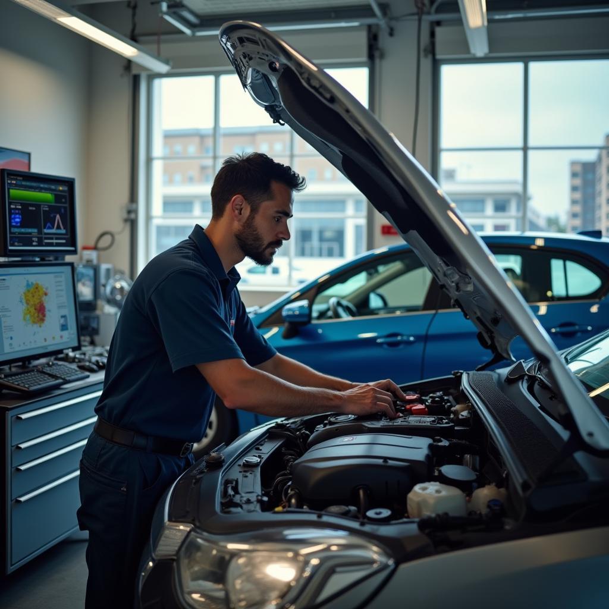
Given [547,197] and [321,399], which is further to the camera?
[547,197]

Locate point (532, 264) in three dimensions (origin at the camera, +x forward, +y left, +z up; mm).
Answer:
(3854, -1309, 230)

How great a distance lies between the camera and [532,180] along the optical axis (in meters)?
7.71

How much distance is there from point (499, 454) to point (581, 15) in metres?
6.84

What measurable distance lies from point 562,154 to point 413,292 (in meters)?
4.59

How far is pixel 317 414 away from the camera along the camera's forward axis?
72.2 inches

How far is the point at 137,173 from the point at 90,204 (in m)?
0.72

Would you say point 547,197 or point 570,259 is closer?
point 570,259

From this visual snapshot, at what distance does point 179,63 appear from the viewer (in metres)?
7.98

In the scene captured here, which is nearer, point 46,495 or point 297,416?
point 297,416

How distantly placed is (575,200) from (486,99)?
180cm

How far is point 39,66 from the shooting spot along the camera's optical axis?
744 cm

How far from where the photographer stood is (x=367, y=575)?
1099mm

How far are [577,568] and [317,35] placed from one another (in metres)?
7.32

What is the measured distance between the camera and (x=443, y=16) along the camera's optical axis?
22.8 ft

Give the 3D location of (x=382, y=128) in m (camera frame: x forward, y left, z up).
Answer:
(1.30, -0.15, 0.34)

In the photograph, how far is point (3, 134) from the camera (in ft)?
22.8

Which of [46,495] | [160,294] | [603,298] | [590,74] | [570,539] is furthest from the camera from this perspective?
[590,74]

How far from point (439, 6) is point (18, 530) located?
22.0 feet

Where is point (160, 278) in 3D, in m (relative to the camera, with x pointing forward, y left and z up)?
(1.69, 0.36, 0.07)

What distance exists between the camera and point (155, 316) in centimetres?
171

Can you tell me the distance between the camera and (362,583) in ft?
3.59

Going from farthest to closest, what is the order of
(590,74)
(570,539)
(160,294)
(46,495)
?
(590,74)
(46,495)
(160,294)
(570,539)
